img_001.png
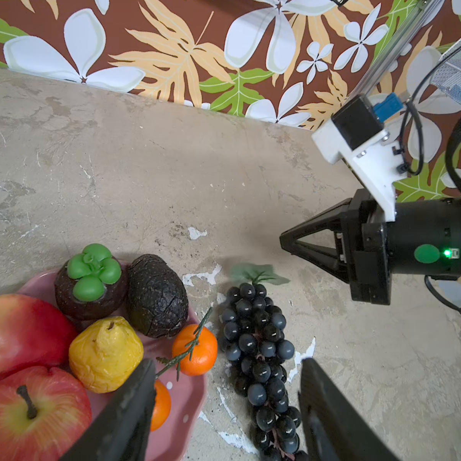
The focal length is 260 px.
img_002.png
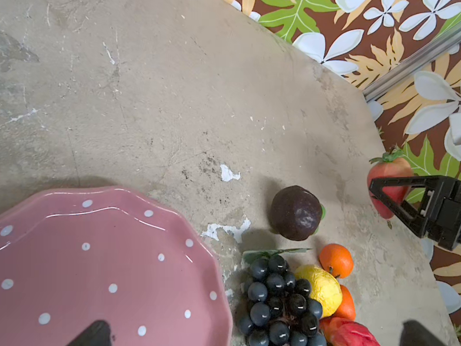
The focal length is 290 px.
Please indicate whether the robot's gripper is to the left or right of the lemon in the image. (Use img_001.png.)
Right.

